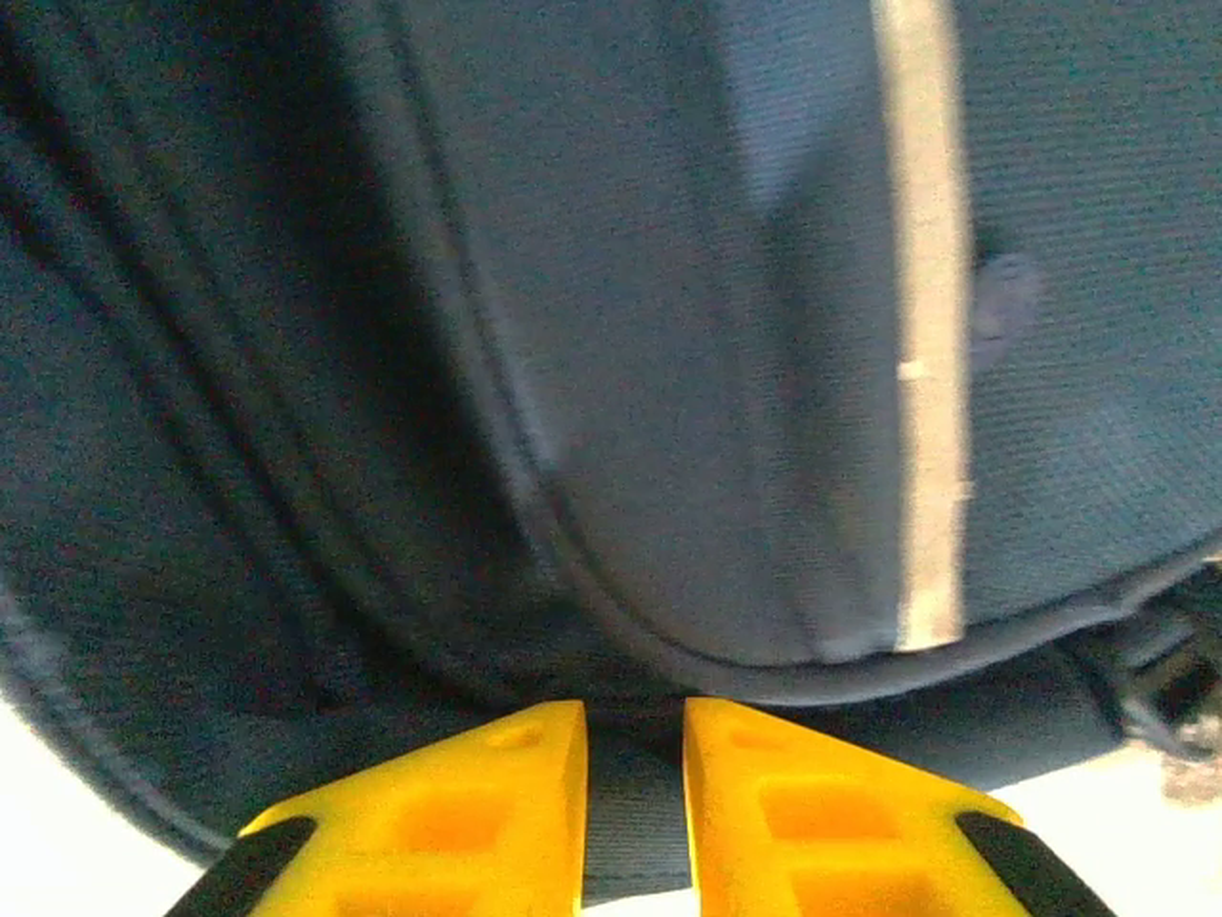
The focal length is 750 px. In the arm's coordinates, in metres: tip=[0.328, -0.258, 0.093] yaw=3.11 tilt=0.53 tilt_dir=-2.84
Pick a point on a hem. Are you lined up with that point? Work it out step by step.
Hem: at (764, 673)
Where the gripper would land: (613, 721)
Gap right in the image ~ 0.019 m
Gap up in the image ~ 0.005 m
Image right, in the arm's axes = (cos(yaw), sin(yaw)) = (cos(3.11), sin(3.11)) = (-1.000, 0.032)
Image up, in the arm's axes = (-sin(yaw), cos(yaw)) = (-0.032, -1.000)
Move = gap right * image right + gap up * image up = 0.019 * (-1.000, 0.032) + 0.005 * (-0.032, -1.000) = (-0.019, -0.004) m
Target = tip + move = (0.328, -0.258) + (-0.019, -0.004) = (0.309, -0.262) m
Distance to move = sqrt((-0.019)**2 + (-0.004)**2) = 0.019 m
Lined up (within 0.02 m)? 0.019 < 0.02, so yes
